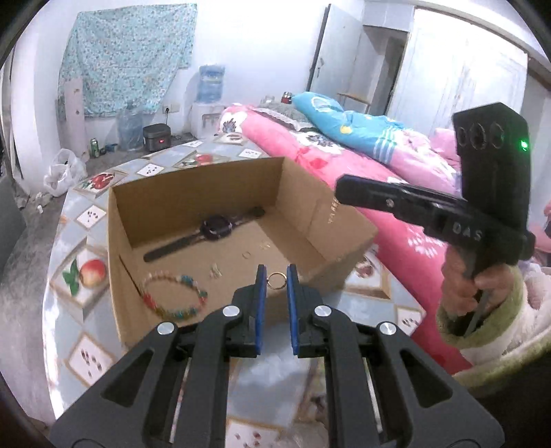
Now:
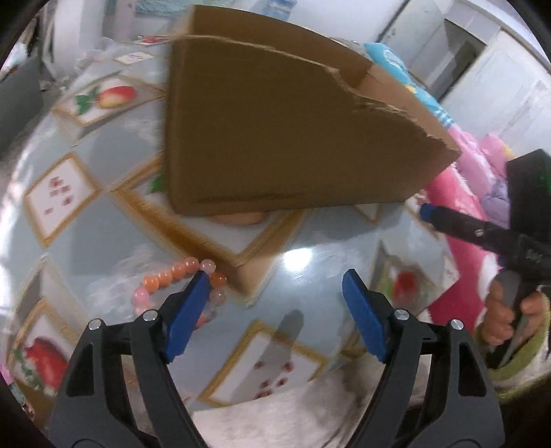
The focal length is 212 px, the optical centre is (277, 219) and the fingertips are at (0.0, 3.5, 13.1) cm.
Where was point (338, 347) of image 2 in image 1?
[290, 418]
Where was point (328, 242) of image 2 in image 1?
[265, 359]
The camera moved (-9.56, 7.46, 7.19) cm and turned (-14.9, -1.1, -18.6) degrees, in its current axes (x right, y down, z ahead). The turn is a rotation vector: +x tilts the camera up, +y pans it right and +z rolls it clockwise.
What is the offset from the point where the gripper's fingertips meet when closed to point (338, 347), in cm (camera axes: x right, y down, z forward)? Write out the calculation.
Match in image 1: (290, 418)
Lens distortion: too large to triangulate
Depth by eye ≈ 13.1 cm
Right of the camera ≈ 4.5 cm
Down from the camera ≈ 9.4 cm
Offset = (right, down, depth) - fingertips = (4.5, 9.4, 13.1) - (0.0, 3.5, 13.1) = (4.5, 5.9, 0.0) cm
Between the fingers? no
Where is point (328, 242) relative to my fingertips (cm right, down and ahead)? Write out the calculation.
Match in image 1: (265, 359)
Lens distortion: too large to triangulate
Depth by eye ≈ 17.3 cm
Right of the camera = (x - centre x) × depth / focal length = (328 - 277) × 17.3 / 212 = 4.2 cm
Down from the camera = (y - centre y) × depth / focal length = (242 - 219) × 17.3 / 212 = 1.9 cm
Offset = (right, down, depth) - fingertips = (4.2, 1.9, 17.3) - (0.0, 3.5, 13.1) = (4.2, -1.6, 4.2) cm
Between the fingers? no
